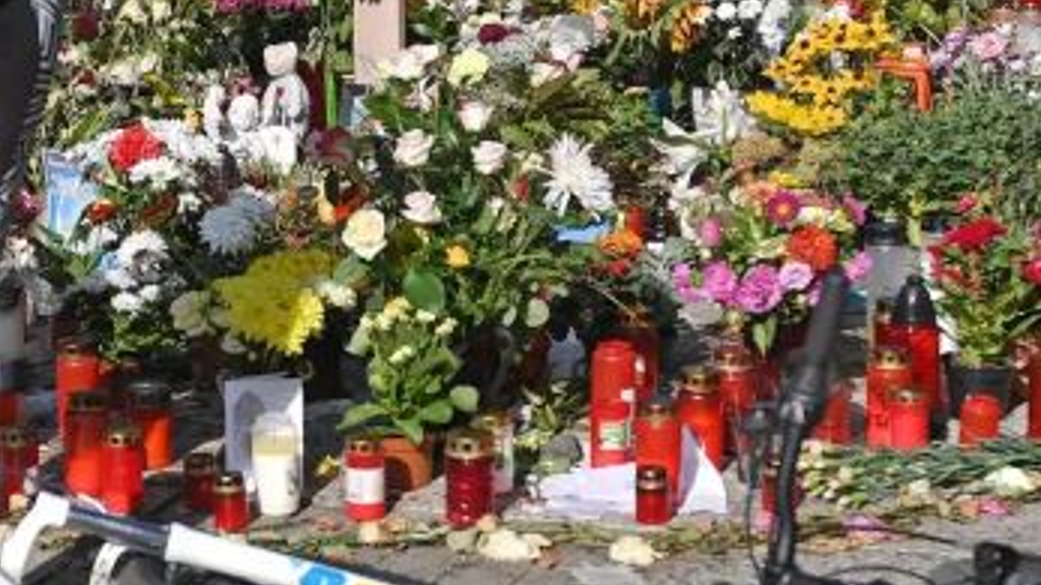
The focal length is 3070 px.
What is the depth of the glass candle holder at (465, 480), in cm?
455.5
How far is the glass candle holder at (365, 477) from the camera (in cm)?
454.7
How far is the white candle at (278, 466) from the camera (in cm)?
465.2
